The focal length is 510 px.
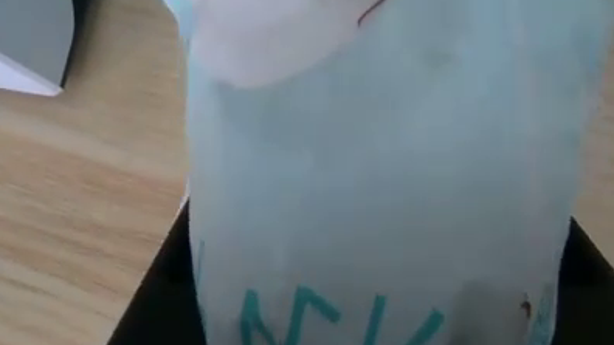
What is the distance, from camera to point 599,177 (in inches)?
5.78

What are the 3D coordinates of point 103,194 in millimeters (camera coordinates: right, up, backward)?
(-66, -7, -167)

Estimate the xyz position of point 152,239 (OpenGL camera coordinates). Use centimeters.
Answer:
(-4.9, -2.1, -16.4)

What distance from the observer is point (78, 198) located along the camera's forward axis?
0.169 metres

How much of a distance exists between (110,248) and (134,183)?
0.022m

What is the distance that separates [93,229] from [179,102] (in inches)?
1.95

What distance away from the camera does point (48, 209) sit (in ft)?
0.557

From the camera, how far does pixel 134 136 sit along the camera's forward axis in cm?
16.8

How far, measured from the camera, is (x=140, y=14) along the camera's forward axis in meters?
0.171

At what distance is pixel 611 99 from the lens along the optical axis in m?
0.147

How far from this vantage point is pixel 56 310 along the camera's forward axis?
0.167 metres

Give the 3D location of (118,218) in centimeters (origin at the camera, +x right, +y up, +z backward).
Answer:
(-6.0, -1.5, -16.6)

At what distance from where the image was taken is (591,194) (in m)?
0.147

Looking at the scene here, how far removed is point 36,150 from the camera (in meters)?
0.172
